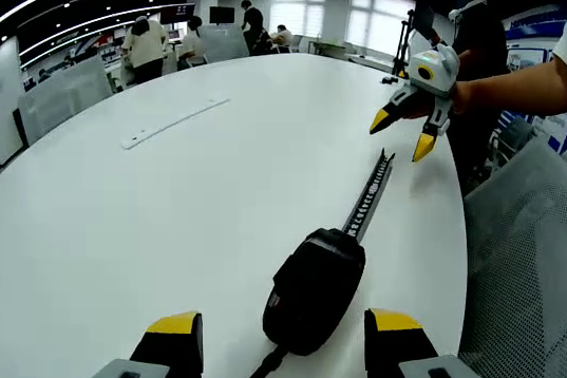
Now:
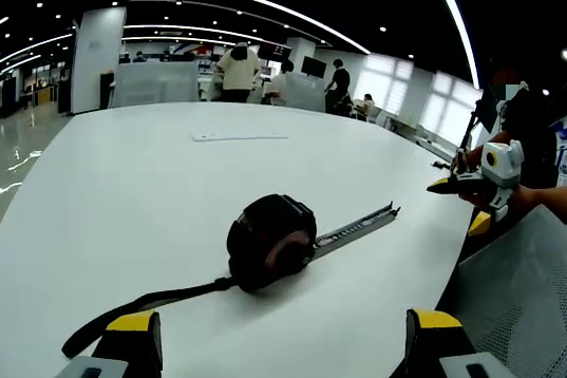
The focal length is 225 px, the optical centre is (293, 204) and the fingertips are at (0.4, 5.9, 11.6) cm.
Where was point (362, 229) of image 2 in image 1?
[374, 198]
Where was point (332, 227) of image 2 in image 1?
[341, 211]
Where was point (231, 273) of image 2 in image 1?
[275, 345]
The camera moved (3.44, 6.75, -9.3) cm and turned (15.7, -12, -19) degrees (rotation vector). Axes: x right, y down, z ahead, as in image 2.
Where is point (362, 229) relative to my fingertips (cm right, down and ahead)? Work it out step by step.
Match in image 1: (374, 198)
Lens distortion: small
Without the rotation = (374, 198) rotated by (-15.7, 12, 19) degrees = (424, 303)
Parallax in y = 303 − 229 = 74 px
Pixels from centre = 303 − 204 = 99 px
Depth = (focal length × move down − pixels from centre × move ahead) ÷ parallax = (225 × 6.75 − 99 × (-9.3)) ÷ 74 = (1518.75 − (-920.7)) ÷ 74 = 2439.45 ÷ 74 = 33.0 cm
Right of the camera ≈ 10.5 cm
Down from the camera ≈ 3.9 cm
From the fingertips = (right, down, depth) − fingertips = (10.5, 3.9, 33.0) − (0.4, 5.9, 11.6) = (10.1, -2.0, 21.4) cm
Between the fingers? no
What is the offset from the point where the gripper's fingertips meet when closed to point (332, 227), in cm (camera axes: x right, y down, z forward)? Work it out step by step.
Match in image 1: (341, 211)
Lens distortion: small
Without the rotation = (341, 211) rotated by (-15.7, 12, 19) degrees = (381, 303)
Parallax in y = 303 − 227 = 76 px
Pixels from centre = 303 − 204 = 99 px
Depth = (focal length × move down − pixels from centre × move ahead) ÷ parallax = (225 × 6.75 − 99 × (-9.3)) ÷ 76 = (1518.75 − (-920.7)) ÷ 76 = 2439.45 ÷ 76 = 32.1 cm
Right of the camera = (x − centre x) × depth ÷ focal length = (332 − 293) × 32.1 ÷ 225 = 5.6 cm
Down from the camera = (y − centre y) × depth ÷ focal length = (227 − 204) × 32.1 ÷ 225 = 3.3 cm
From the fingertips = (right, down, depth) − fingertips = (5.6, 3.3, 32.1) − (0.4, 5.9, 11.6) = (5.2, -2.6, 20.5) cm
Between the fingers? no
